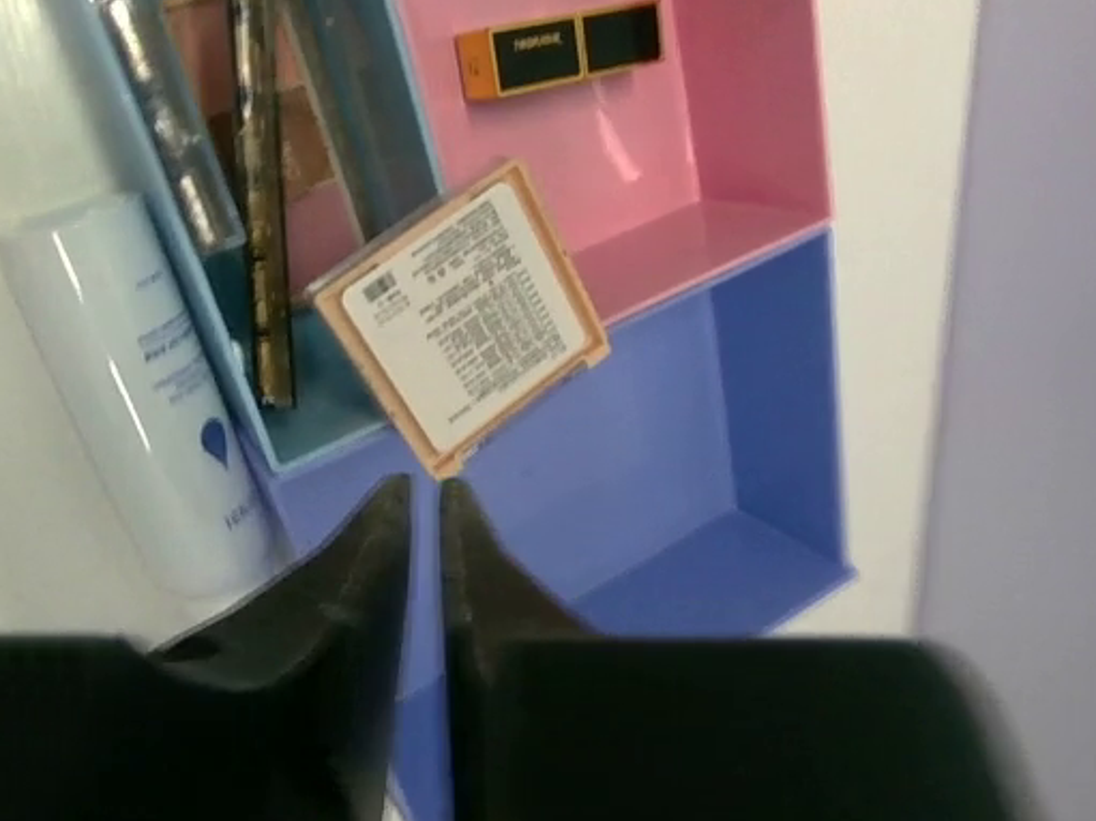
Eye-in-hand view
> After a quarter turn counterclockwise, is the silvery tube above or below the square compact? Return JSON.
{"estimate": "below"}
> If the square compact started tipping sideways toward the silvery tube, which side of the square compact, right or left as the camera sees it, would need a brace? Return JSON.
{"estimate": "left"}
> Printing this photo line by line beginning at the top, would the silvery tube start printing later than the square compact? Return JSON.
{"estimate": "no"}
